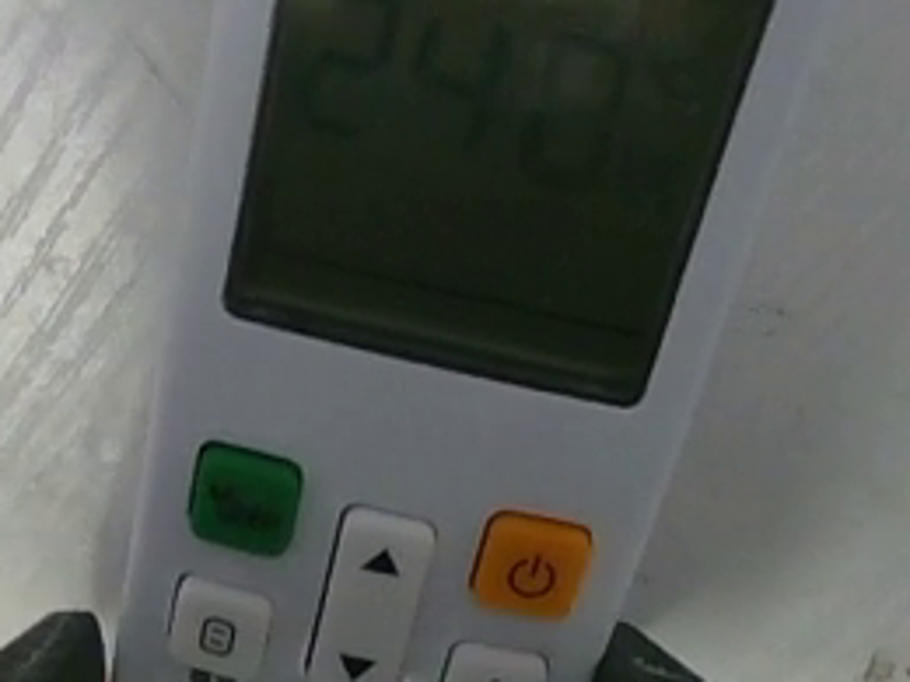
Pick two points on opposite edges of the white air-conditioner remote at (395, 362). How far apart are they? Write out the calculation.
Real size ~ 4.4 cm
Edges: (182, 288), (671, 459)
Apparent size = sqrt((671 - 182)**2 + (459 - 288)**2) = 518 px
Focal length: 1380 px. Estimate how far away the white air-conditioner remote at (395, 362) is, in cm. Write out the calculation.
Distance = focal length * real size / apparent size = 1380 * 4.4 / 518 = 11.7 cm
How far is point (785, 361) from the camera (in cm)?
13.7
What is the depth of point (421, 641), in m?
0.130
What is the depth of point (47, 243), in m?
0.135
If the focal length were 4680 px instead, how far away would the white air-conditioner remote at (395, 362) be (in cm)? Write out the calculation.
Distance = focal length * real size / apparent size = 4680 * 4.4 / 518 = 39.8 cm
